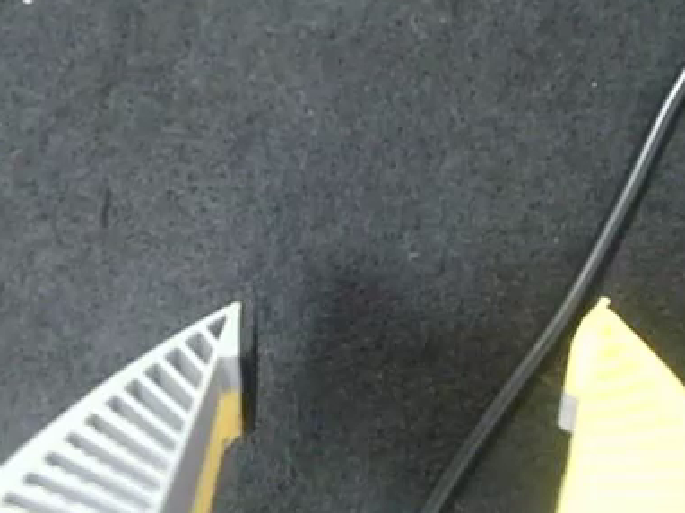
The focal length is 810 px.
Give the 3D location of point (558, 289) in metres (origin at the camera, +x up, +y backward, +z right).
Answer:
(-0.005, -0.140, 0.036)

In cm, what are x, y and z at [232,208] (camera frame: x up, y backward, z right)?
(0.8, -14.2, -1.9)

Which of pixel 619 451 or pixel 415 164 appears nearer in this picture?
pixel 619 451

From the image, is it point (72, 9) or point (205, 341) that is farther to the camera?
point (72, 9)

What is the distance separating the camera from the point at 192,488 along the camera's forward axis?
98 mm

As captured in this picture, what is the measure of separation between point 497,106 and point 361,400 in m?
0.06

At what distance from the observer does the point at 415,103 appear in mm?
139

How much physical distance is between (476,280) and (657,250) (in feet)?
0.10

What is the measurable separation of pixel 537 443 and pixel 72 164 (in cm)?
9.4

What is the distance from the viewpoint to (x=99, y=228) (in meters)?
0.14

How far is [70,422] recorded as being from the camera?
99 mm

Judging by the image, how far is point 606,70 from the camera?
0.450 feet

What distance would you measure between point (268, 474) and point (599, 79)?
3.46 inches

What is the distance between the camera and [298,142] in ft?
0.46

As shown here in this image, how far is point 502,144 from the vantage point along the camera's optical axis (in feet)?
0.46

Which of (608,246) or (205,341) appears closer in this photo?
(205,341)

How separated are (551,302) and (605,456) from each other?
1.79 inches

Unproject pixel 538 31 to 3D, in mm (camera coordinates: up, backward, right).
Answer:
(38, -137, 33)

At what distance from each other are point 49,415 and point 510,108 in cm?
9.8

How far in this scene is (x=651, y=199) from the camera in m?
0.14

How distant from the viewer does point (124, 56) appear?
0.464 feet
